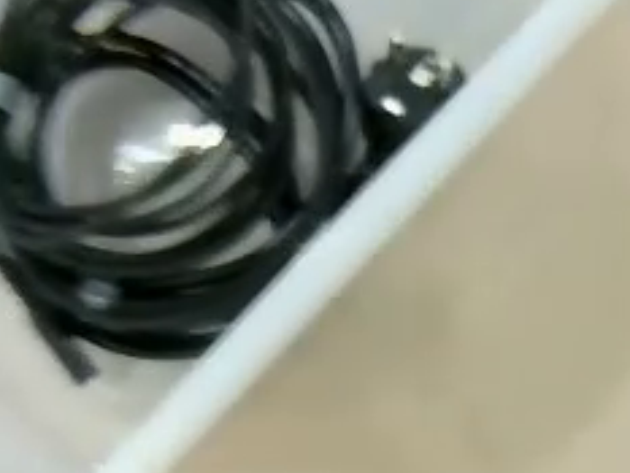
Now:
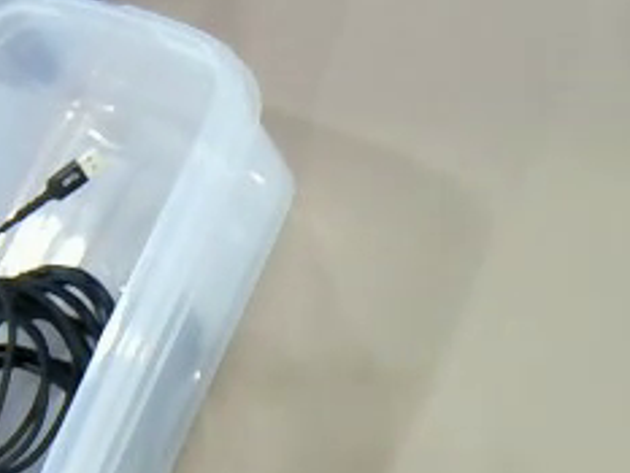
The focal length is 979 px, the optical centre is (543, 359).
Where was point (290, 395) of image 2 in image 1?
[527, 240]
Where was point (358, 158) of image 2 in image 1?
out of view
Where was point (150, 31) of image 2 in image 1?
out of view
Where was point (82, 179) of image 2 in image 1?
out of view
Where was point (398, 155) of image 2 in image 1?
out of view
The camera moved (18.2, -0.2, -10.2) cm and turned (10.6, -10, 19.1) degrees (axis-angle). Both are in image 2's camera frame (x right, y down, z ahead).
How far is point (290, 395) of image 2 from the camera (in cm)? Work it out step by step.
Match in image 1: (527, 240)
Lens distortion: small
Corrected for the turn = (527, 240) rotated by (-10.6, 10, -19.1) degrees = (688, 402)
Shift in x = 688 - 290 = 398 px
Pixels from centre = 688 - 543 = 145 px
Depth = (focal length × move right - pixels from centre × move ahead) / shift = (979 × 18.2 - 145 × (-10.2)) / 398 = (17817.8 - (-1479)) / 398 = 19296.8 / 398 = 48.5 cm
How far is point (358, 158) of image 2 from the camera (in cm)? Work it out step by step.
Match in image 1: out of view, so can't triangulate
Depth ≈ 50.1 cm
